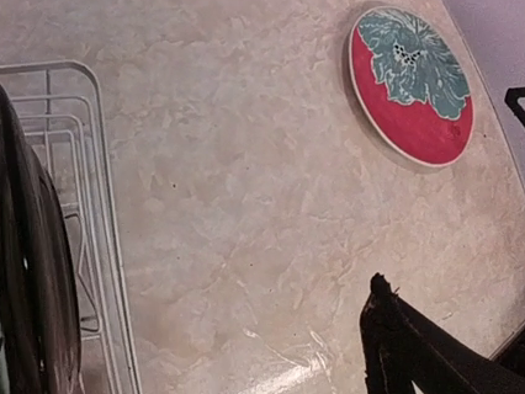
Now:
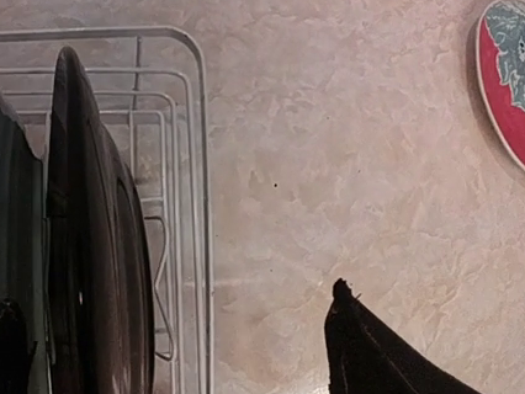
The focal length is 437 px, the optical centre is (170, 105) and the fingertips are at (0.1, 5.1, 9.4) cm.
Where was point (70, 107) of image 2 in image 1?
[5, 132]
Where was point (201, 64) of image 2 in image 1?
[98, 90]
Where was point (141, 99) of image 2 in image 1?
[53, 121]
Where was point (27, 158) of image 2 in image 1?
out of view
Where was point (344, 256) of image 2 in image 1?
[242, 241]
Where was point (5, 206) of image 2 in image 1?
out of view
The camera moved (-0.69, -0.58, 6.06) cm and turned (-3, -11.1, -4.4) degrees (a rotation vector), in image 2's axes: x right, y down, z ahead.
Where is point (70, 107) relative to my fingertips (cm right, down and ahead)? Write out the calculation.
Match in image 1: (5, 132)
Lens distortion: too large to triangulate
Depth ≈ 11.7 cm
Right of the camera = (x - centre x) · depth / focal length = (70 - 170) · 11.7 / 437 = -2.7 cm
Down from the camera = (y - centre y) · depth / focal length = (107 - 105) · 11.7 / 437 = 0.1 cm
Offset = (right, down, depth) - fingertips = (-2.7, 0.1, 11.7) - (0.1, 5.1, 9.4) = (-2.8, -5.0, 2.3) cm
Between the fingers? no
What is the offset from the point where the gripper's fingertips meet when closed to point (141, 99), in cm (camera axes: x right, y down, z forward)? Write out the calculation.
Match in image 1: (53, 121)
Lens distortion: small
Corrected for the turn = (53, 121) rotated by (3, 11.1, 4.4) degrees = (140, 92)
Parallax in y = 92 - 99 = -7 px, too small to triangulate
Depth ≈ 33.4 cm
Right of the camera = (x - centre x) · depth / focal length = (141 - 170) · 33.4 / 437 = -2.2 cm
Down from the camera = (y - centre y) · depth / focal length = (99 - 105) · 33.4 / 437 = -0.5 cm
Offset = (right, down, depth) - fingertips = (-2.2, -0.5, 33.4) - (0.1, 5.1, 9.4) = (-2.3, -5.6, 24.0) cm
Between the fingers? no
